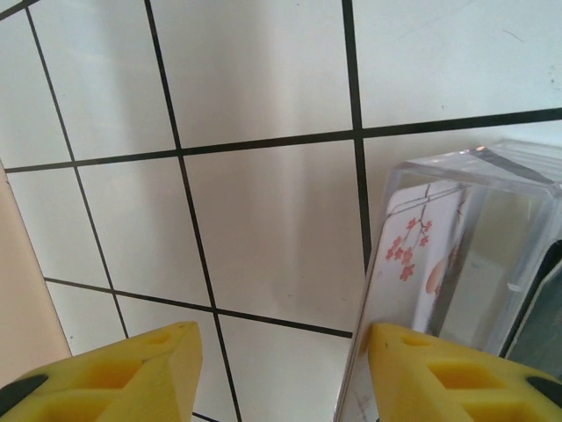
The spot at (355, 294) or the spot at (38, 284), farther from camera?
spot at (38, 284)

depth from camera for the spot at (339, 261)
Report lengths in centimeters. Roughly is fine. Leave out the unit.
17

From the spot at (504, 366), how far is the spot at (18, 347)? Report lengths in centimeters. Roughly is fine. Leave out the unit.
40

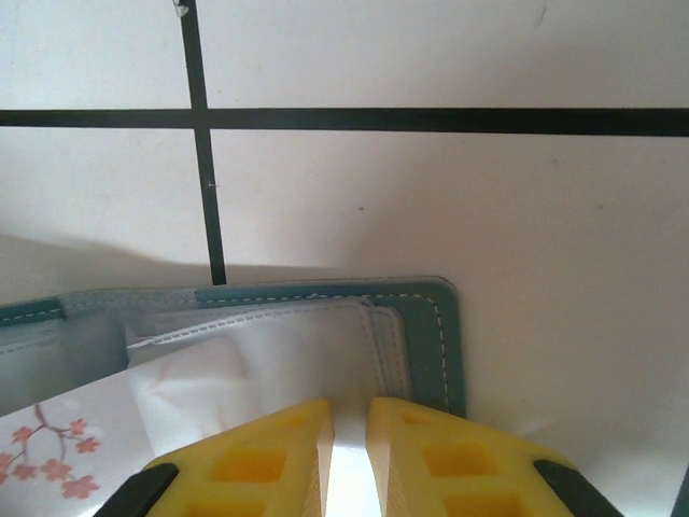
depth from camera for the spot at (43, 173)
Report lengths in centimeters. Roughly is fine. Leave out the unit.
11

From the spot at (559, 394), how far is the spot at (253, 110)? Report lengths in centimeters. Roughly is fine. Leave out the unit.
8

